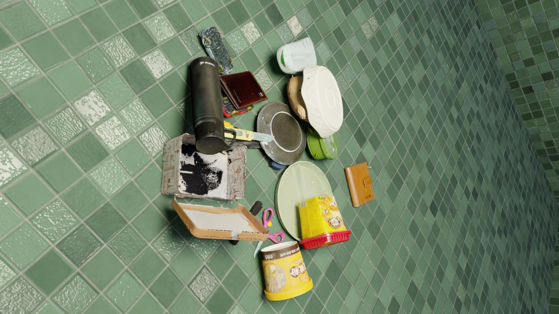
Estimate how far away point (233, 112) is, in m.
0.993
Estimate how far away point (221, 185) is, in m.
0.791
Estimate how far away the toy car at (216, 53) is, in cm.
99.6
